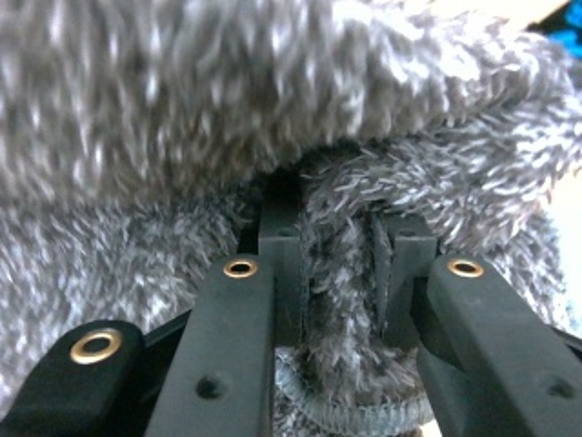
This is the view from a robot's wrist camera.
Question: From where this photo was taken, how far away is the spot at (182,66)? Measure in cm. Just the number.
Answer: 6.7

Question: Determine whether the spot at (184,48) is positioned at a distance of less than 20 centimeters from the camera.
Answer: Yep.

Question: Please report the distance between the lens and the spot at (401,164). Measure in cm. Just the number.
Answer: 8.8

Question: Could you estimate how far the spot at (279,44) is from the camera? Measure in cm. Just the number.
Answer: 6.6

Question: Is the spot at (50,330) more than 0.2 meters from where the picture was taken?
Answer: Nope.

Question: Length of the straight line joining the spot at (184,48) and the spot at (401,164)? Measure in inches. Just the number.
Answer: 2.0

